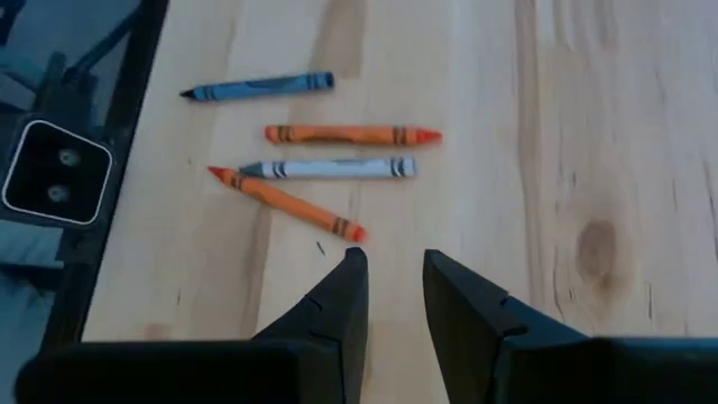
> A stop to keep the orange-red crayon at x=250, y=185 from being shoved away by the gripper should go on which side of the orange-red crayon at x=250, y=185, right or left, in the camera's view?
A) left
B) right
A
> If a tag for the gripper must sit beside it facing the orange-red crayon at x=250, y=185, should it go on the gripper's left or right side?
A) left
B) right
A
